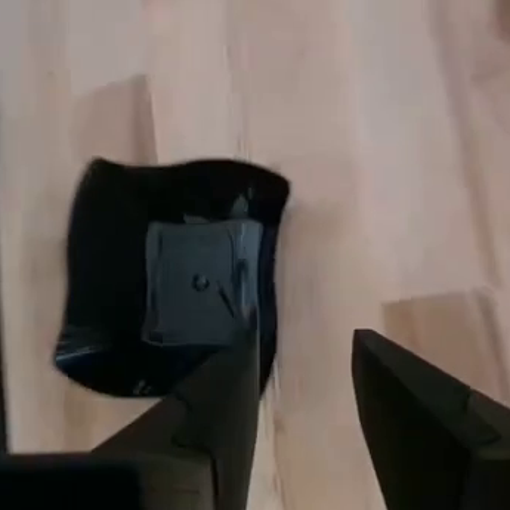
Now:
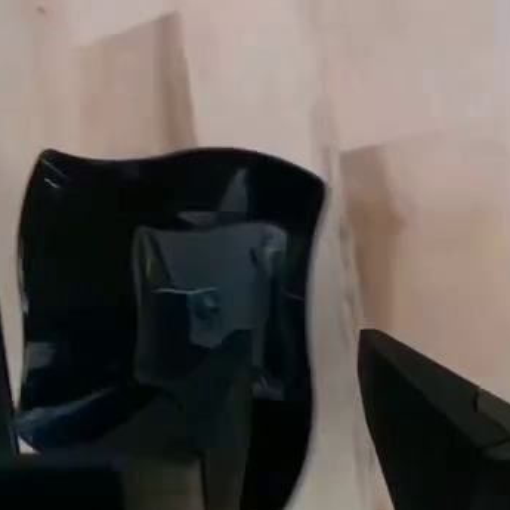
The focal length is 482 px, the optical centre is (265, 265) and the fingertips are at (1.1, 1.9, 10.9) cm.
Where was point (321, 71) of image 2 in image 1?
[242, 114]
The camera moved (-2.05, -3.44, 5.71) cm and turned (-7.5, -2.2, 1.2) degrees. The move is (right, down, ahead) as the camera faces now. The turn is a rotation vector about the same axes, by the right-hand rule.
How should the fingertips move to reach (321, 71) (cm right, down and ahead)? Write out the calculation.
Match in image 1: (242, 114)
Lens distortion: small
Corrected for the turn = (242, 114) rotated by (7.5, 2.2, -1.2) degrees = (256, 42)
Shift in x = 256 − 321 = -65 px
Pixels from centre = 256 − 265 = -9 px
Depth = (focal length × move right − pixels from centre × move ahead) / shift = (482 × (-2.05) − (-9) × 5.71) / (-65) = (-988.1 − (-51.39)) / (-65) = -936.71 / (-65) = 14.4 cm
Right of the camera = (x − centre x) × depth / focal length = (321 − 265) × 14.4 / 482 = 1.7 cm
Down from the camera = (y − centre y) × depth / focal length = (71 − 265) × 14.4 / 482 = -5.8 cm
From the fingertips = (right, down, depth) − fingertips = (1.7, -5.8, 14.4) − (1.1, 1.9, 10.9) = (0.6, -7.7, 3.5) cm
Between the fingers? no
